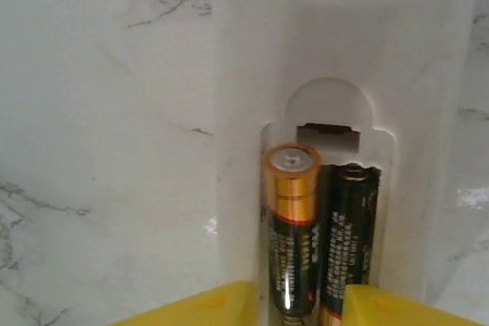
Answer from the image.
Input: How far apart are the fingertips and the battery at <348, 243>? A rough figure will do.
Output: 2 centimetres.
